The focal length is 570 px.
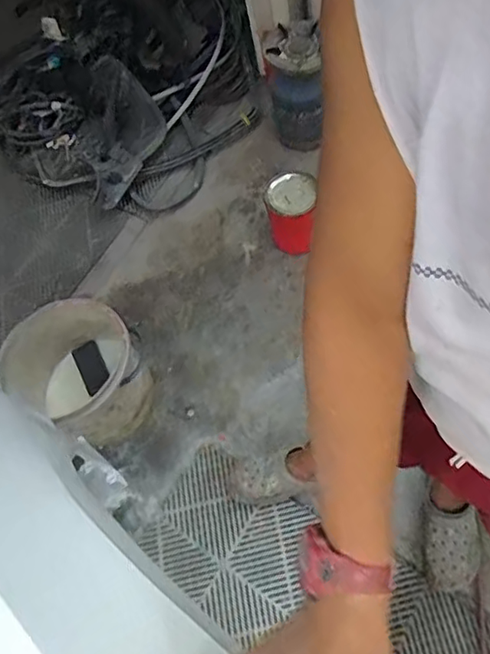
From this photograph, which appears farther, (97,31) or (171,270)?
(97,31)

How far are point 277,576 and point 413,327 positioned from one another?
1.097 metres

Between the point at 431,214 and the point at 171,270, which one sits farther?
the point at 171,270

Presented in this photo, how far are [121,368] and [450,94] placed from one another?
1.189 m

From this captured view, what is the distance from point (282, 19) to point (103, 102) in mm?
710

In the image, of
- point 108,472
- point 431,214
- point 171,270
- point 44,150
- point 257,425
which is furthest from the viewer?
point 44,150

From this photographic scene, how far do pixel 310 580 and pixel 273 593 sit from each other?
96.8cm

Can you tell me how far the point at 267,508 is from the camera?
1.426 meters

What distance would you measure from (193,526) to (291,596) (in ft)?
0.882

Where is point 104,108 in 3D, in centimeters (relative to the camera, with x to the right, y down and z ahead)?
(-49.4, -76.9, 198.0)

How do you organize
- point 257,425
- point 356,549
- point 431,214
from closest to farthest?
point 431,214 → point 356,549 → point 257,425

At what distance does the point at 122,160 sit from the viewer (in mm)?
1889

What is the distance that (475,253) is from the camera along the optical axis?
298mm

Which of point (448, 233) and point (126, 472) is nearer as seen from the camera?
point (448, 233)

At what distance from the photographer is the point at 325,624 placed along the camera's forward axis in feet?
1.592

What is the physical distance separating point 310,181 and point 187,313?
1.738 ft

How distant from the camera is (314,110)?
1.719 m

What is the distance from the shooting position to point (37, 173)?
195.3cm

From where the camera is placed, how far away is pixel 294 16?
170.4 centimetres

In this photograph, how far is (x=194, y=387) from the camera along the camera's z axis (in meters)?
1.614

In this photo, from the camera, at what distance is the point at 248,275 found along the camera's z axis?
1.735m

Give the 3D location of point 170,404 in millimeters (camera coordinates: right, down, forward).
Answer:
(-195, 198, 1602)

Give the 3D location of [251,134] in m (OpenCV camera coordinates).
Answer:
(0.019, -0.660, 1.906)
